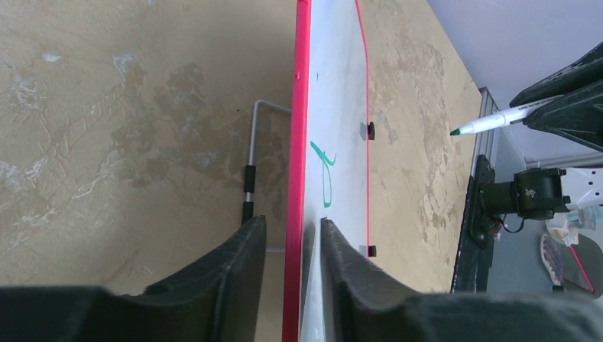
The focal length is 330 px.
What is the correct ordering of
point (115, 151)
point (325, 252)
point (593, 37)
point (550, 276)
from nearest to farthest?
point (325, 252)
point (115, 151)
point (593, 37)
point (550, 276)

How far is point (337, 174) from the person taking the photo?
0.718 ft

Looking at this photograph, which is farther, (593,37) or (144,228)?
(593,37)

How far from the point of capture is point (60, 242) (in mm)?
222

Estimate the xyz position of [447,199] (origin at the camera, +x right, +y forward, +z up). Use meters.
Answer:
(0.265, 0.587, -0.051)

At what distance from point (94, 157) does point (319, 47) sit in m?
0.184

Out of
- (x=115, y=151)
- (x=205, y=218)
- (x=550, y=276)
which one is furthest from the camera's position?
(x=550, y=276)

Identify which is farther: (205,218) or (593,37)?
(593,37)

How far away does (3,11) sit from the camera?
22.3cm

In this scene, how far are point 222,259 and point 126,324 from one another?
5.6 cm

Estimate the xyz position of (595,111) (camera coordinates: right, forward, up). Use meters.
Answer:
(0.181, 0.195, 0.037)

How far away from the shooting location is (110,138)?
0.823ft

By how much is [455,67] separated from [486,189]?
0.271 meters

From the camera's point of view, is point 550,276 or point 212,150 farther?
point 550,276

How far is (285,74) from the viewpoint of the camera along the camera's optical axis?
1.237 ft

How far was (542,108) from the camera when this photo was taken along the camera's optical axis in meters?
0.191

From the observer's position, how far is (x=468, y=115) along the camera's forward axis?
71.0 centimetres

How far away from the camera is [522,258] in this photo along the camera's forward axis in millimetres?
763

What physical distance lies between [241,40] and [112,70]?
13.3 centimetres

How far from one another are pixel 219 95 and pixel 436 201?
0.415 metres

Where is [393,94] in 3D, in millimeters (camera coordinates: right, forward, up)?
(147, 522, 122)

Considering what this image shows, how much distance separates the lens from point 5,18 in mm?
223

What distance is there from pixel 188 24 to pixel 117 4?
0.059 meters
